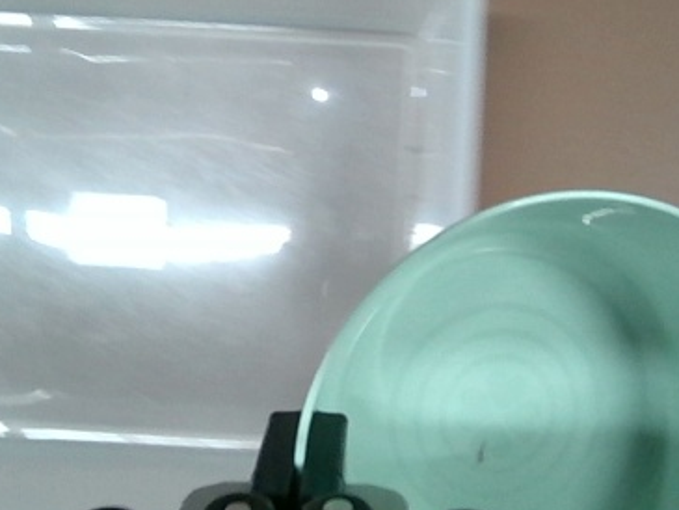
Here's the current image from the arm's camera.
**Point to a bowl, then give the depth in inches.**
<586, 410>, 7.7 in

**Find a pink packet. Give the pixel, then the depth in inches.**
I can't spot any pink packet.

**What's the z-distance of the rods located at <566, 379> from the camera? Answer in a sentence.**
I'd need a view that shows the rods, and this one doesn't.

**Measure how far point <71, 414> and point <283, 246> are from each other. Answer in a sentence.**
The distance of point <71, 414> from point <283, 246> is about 5.4 in.

